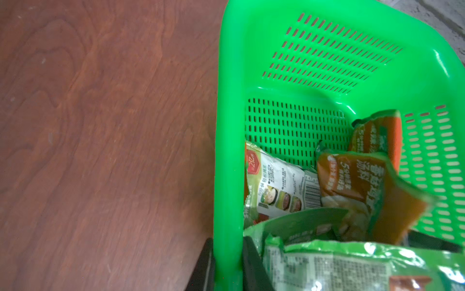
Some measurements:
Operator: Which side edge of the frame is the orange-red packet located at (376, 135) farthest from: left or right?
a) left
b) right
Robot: a) left
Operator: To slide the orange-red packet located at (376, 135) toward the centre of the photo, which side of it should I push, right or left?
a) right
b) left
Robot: a) right
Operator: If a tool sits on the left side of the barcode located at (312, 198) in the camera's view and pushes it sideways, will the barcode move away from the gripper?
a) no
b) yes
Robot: b) yes
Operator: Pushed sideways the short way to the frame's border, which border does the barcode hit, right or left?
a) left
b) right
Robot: b) right
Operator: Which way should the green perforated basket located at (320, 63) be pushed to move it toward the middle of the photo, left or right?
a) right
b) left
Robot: b) left
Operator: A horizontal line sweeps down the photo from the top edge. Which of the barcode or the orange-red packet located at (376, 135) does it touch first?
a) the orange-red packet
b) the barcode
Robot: a) the orange-red packet
